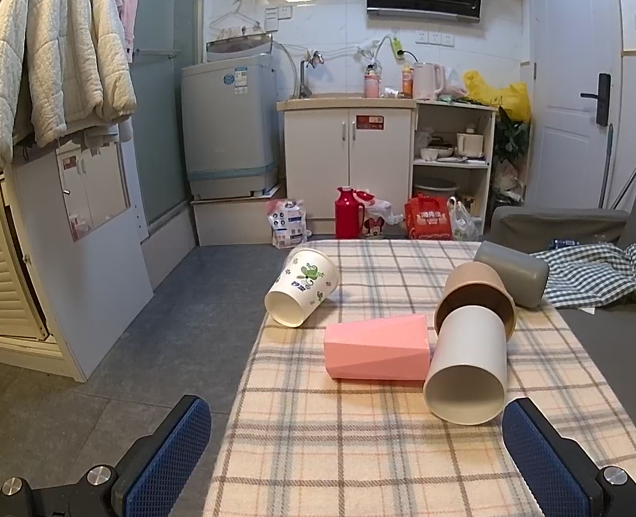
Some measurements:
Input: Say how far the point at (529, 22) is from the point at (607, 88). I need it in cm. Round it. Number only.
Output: 102
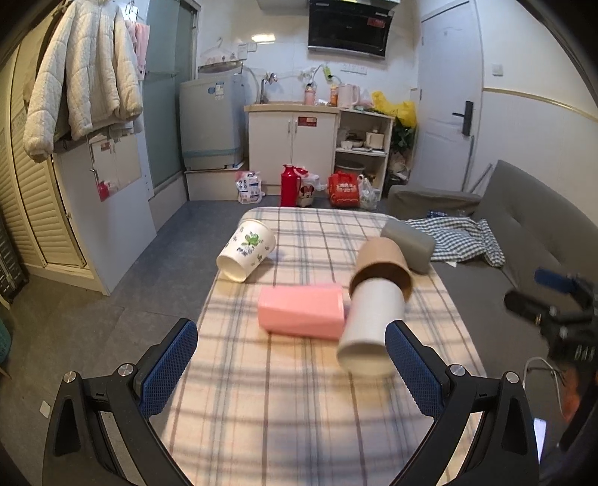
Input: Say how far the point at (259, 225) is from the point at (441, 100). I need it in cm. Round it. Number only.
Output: 188
